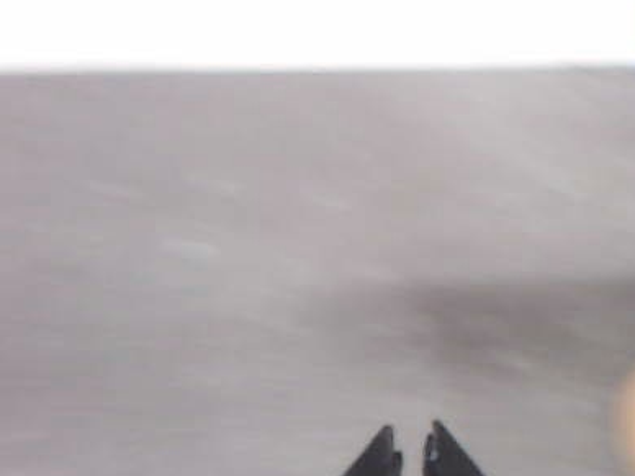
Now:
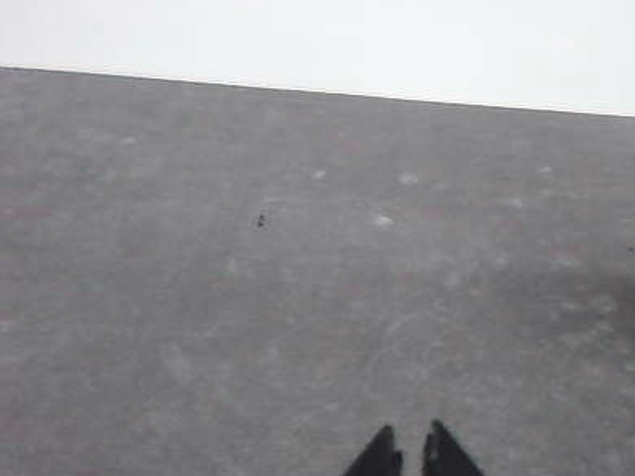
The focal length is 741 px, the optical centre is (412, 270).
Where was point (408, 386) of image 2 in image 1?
[236, 459]
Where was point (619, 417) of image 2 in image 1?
hidden
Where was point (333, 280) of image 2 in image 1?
[153, 339]
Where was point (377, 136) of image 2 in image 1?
[187, 133]
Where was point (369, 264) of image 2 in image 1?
[189, 311]
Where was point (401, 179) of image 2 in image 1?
[217, 190]
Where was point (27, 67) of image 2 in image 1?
out of view
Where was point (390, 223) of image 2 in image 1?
[208, 252]
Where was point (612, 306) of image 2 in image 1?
[427, 322]
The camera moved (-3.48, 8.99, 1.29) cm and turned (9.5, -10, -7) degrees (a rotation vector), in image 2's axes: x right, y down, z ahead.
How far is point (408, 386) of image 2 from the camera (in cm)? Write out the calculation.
Same point in image 1: (236, 459)
Lens distortion: small
Without the rotation = (236, 459) rotated by (-9.5, 10, 7) degrees = (333, 573)
Disparity in y = 573 - 386 = 187 px
Pixels from centre = 573 - 270 = 303 px
Depth = (focal length × move down - pixels from centre × move ahead) / disparity = (741 × 8.99 - 303 × 1.29) / 187 = (6661.59 - 390.87) / 187 = 6270.72 / 187 = 33.5 cm
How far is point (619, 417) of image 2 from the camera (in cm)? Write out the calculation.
Same point in image 1: hidden, so can't triangulate
Depth ≈ 33.3 cm
